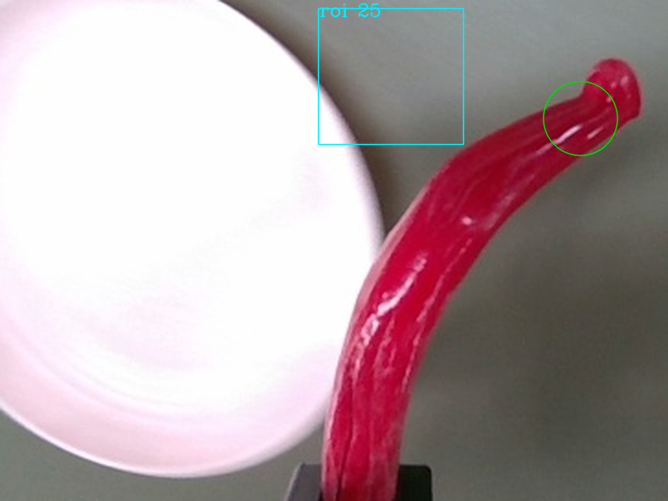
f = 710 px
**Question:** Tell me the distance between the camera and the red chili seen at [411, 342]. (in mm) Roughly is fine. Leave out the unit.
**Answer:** 142

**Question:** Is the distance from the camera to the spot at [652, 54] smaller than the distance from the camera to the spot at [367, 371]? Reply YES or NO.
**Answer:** NO

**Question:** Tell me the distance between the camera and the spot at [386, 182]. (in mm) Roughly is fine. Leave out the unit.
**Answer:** 265

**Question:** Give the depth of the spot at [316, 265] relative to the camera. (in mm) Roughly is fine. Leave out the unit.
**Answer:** 268

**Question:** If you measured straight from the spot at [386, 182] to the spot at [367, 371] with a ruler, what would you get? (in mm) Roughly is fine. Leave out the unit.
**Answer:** 133

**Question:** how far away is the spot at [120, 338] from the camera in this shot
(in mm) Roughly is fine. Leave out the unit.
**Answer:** 311

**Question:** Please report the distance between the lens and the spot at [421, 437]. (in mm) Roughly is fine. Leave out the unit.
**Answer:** 292

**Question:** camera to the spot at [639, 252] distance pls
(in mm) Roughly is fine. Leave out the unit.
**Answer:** 248

